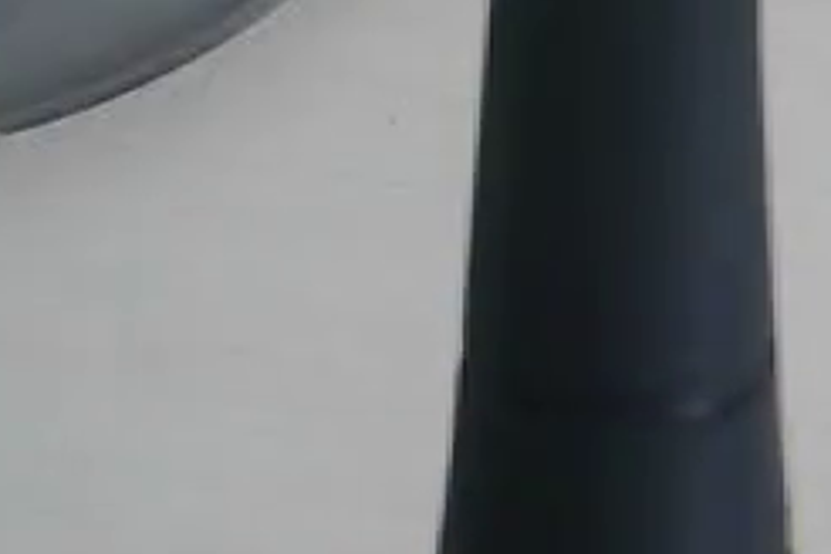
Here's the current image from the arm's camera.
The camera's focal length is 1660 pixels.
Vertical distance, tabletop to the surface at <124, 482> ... 0.000 m
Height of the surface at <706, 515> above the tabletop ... 0.216 m
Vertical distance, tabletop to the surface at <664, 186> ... 0.215 m
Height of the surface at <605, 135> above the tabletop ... 0.214 m
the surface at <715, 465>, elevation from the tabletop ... 0.216 m
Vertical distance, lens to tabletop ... 0.296 m
